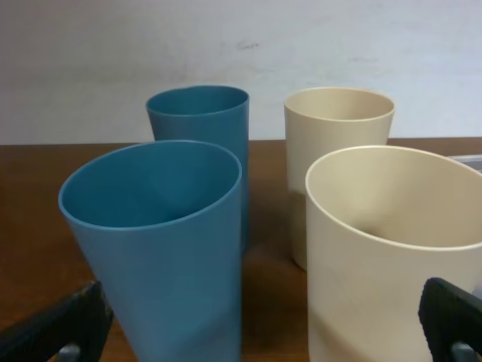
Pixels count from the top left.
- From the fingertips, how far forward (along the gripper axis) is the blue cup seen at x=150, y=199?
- Roughly 4.4 inches
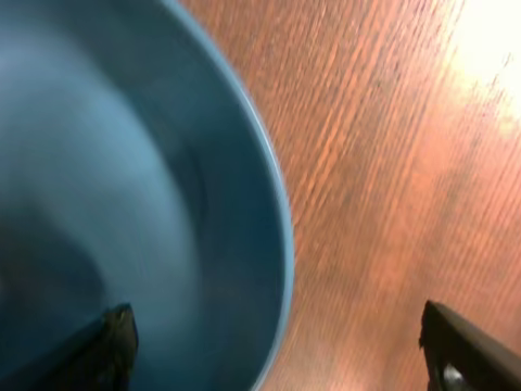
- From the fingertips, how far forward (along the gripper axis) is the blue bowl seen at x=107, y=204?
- Roughly 2.6 inches
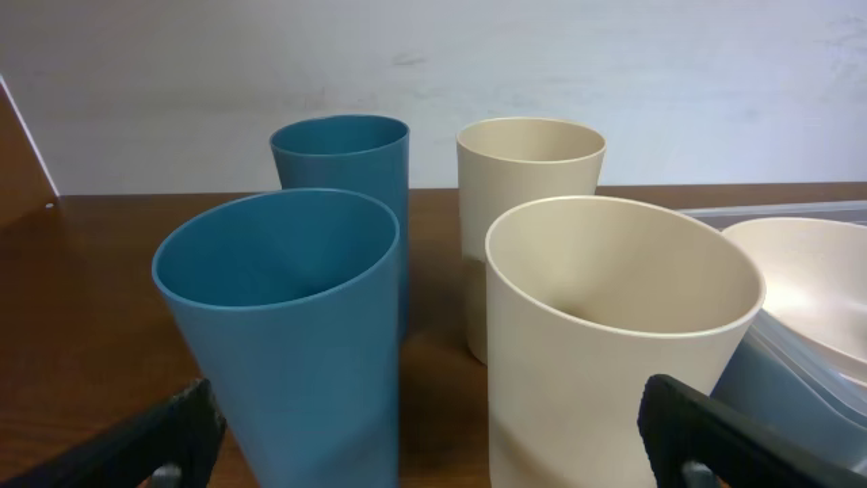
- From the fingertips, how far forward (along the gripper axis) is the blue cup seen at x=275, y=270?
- Roughly 4.4 inches
